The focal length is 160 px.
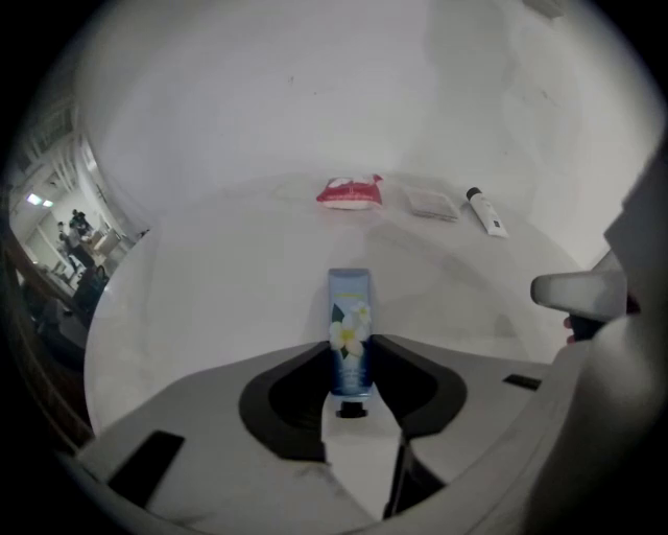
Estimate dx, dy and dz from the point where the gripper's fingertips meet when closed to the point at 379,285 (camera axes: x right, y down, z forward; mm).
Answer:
(27, -34, 24)

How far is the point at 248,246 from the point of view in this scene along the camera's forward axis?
15.8 cm

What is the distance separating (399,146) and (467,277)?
11.57 inches

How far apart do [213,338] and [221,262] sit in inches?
3.11

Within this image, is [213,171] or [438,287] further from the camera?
[213,171]

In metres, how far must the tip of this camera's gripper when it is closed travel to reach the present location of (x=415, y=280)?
0.079

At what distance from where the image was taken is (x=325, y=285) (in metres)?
0.132

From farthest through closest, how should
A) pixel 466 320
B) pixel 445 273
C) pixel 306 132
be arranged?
pixel 306 132 → pixel 445 273 → pixel 466 320

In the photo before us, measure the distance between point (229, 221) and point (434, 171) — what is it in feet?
1.339

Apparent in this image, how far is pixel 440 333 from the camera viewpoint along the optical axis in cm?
10.6

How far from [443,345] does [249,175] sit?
0.529 meters

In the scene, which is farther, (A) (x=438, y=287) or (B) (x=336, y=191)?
(B) (x=336, y=191)

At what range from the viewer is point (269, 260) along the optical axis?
14.7 centimetres

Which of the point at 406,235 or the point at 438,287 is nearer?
the point at 438,287

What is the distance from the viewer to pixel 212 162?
346 mm

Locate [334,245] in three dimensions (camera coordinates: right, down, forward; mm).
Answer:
(-5, -20, 163)

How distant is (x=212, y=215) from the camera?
199mm

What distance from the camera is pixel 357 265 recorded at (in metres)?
0.147

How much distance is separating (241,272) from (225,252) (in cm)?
4.1

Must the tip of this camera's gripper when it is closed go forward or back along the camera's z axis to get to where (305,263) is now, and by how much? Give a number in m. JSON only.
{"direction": "forward", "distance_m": 0.036}

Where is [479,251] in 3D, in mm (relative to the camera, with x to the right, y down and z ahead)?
(189, -17, 171)

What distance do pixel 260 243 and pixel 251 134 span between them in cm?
35.1

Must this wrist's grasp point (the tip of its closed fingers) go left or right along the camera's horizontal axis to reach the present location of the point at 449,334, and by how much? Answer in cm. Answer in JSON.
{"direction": "right", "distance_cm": 8.1}

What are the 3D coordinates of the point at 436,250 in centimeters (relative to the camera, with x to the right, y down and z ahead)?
(11.3, -1.6, 16.6)

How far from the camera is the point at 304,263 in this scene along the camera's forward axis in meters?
0.146

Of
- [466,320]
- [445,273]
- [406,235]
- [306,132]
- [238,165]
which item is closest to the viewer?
[466,320]

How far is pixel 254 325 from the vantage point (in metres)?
0.107
